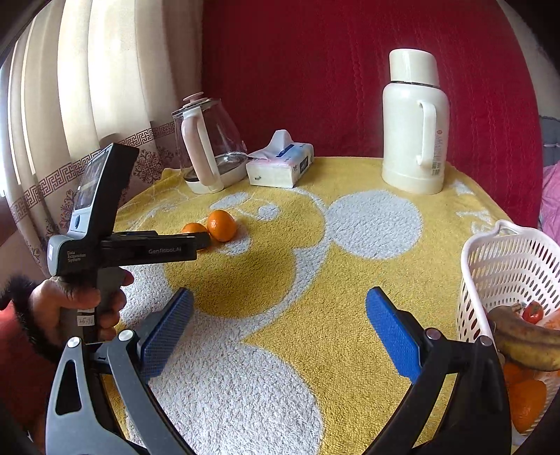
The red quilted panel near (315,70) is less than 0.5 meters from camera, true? no
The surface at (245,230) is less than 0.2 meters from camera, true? no
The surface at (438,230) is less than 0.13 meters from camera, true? no
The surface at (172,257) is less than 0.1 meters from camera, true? no
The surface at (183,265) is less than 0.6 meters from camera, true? yes
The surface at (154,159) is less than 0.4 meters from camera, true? no
